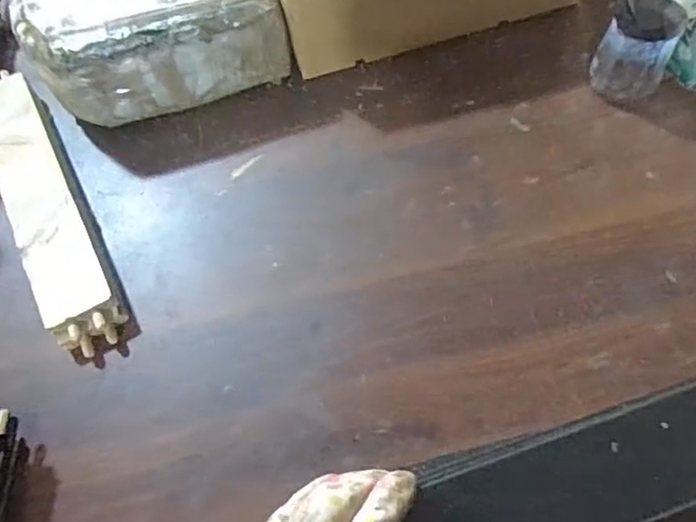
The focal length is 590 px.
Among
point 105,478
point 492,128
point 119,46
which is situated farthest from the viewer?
point 492,128

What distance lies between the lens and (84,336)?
0.473 metres

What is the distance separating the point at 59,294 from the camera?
0.470 metres

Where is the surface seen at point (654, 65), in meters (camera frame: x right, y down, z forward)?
(0.268, -0.171, 0.507)

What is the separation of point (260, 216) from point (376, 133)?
13.5 centimetres

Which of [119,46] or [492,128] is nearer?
[119,46]

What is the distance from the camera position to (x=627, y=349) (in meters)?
0.455

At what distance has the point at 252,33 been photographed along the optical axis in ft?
1.712

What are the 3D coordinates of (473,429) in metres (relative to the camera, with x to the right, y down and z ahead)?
(0.092, 0.122, 0.434)

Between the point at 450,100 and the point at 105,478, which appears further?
the point at 450,100

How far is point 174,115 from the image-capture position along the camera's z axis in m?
0.583

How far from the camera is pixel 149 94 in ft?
1.804

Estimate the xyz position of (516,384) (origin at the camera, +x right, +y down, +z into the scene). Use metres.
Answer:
(0.127, 0.093, 0.448)

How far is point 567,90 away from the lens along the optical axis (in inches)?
22.33

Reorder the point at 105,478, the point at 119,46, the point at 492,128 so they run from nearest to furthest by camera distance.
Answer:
the point at 105,478 → the point at 119,46 → the point at 492,128

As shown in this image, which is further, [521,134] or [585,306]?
[521,134]

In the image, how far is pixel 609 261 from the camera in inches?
19.28

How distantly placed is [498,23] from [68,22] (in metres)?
0.409

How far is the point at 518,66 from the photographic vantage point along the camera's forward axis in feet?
1.905

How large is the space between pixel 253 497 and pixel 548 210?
1.093ft

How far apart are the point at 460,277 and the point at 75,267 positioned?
1.029ft

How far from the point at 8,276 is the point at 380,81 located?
381mm

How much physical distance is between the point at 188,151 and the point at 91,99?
0.094 meters
